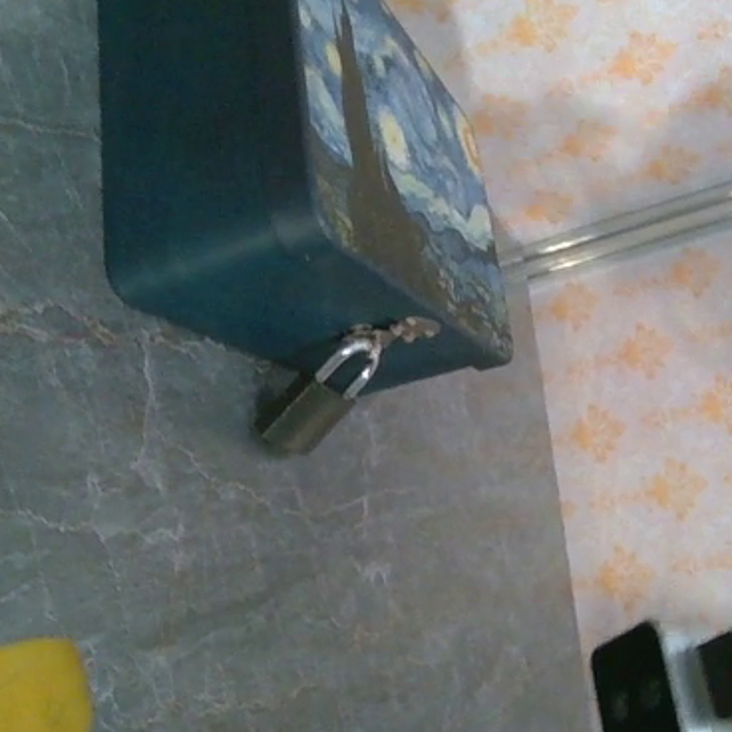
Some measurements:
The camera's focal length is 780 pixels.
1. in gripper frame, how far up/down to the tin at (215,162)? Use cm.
up by 3.2 cm
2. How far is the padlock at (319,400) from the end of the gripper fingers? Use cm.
19.8 cm
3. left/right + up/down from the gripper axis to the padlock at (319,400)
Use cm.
left by 4.9 cm and down by 5.8 cm
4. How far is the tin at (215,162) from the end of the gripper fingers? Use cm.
17.3 cm
